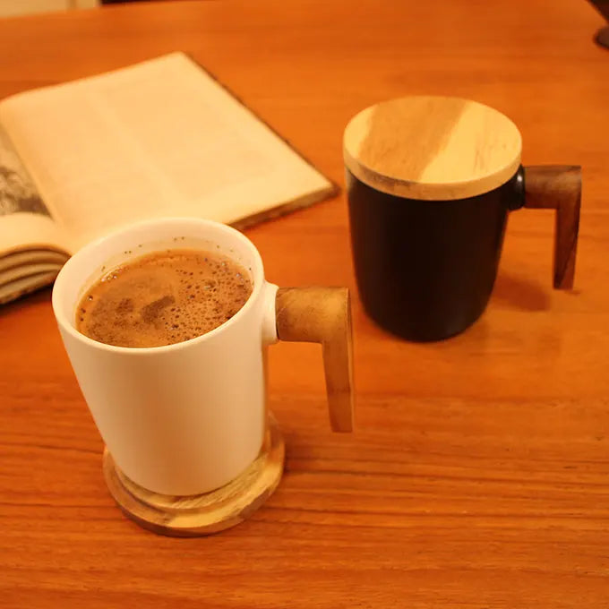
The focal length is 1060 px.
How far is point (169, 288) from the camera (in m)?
0.485
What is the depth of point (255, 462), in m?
0.509
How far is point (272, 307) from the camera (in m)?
0.460
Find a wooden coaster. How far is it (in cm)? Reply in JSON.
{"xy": [203, 504], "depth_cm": 49.2}
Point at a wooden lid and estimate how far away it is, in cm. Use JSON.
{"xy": [433, 148], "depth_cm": 53.1}
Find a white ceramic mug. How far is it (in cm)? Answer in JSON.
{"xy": [201, 374], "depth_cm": 44.3}
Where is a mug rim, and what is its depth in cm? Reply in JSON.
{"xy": [128, 229], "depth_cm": 48.9}
